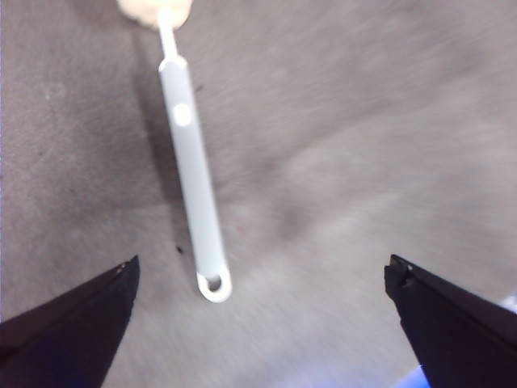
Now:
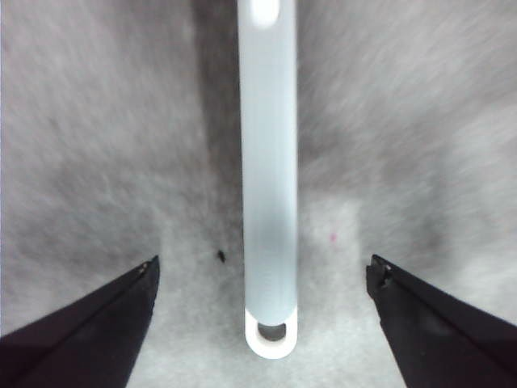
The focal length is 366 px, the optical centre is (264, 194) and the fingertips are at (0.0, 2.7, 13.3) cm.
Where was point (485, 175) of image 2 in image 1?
[309, 183]
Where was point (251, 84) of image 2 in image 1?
[182, 152]
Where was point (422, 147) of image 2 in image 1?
[274, 173]
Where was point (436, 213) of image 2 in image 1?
[289, 205]
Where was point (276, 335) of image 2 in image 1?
[218, 286]
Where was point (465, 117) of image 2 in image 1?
[291, 157]
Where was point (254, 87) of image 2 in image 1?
[184, 154]
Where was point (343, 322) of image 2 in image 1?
[254, 274]
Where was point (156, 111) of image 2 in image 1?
[131, 176]
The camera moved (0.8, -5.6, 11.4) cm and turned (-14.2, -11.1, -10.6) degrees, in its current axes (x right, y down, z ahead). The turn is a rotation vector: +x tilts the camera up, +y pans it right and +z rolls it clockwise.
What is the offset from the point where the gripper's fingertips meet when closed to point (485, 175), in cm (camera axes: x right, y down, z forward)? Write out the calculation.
In image 1: (309, 183)
Lens distortion: small
With the camera's turn undone = (309, 183) rotated by (14.2, 11.1, 10.6) degrees = (397, 104)
Shift in x = 397 - 485 = -88 px
Pixels from centre = 397 - 264 = 133 px
Depth = (focal length * move right - pixels from centre * move ahead) / shift = (366 * 0.8 - 133 * 11.4) / (-88) = (292.8 - 1516.2) / (-88) = -1223.4 / (-88) = 13.9 cm
Right of the camera = (x - centre x) * depth / focal length = (485 - 264) * 13.9 / 366 = 8.4 cm
Down from the camera = (y - centre y) * depth / focal length = (175 - 194) * 13.9 / 366 = -0.7 cm
Offset = (right, down, depth) - fingertips = (8.4, -0.7, 13.9) - (0.0, 2.7, 13.3) = (8.4, -3.4, 0.6) cm
If I closed now, would that point be between the fingertips? no
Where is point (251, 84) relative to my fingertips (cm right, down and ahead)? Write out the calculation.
In image 1: (182, 152)
Lens distortion: small
With the camera's turn undone = (182, 152) rotated by (14.2, 11.1, 10.6) degrees = (269, 49)
Shift in y = 49 - 84 = -35 px
Pixels from centre = 49 - 194 = -145 px
Depth = (focal length * move down - pixels from centre * move ahead) / shift = (366 * (-5.6) - (-145) * 11.4) / (-35) = (-2049.6 - (-1653)) / (-35) = -396.6 / (-35) = 11.3 cm
Right of the camera = (x - centre x) * depth / focal length = (251 - 264) * 11.3 / 366 = -0.4 cm
Down from the camera = (y - centre y) * depth / focal length = (84 - 194) * 11.3 / 366 = -3.4 cm
Offset = (right, down, depth) - fingertips = (-0.4, -3.4, 11.3) - (0.0, 2.7, 13.3) = (-0.4, -6.1, -2.0) cm
If I closed now, would that point be between the fingertips? no
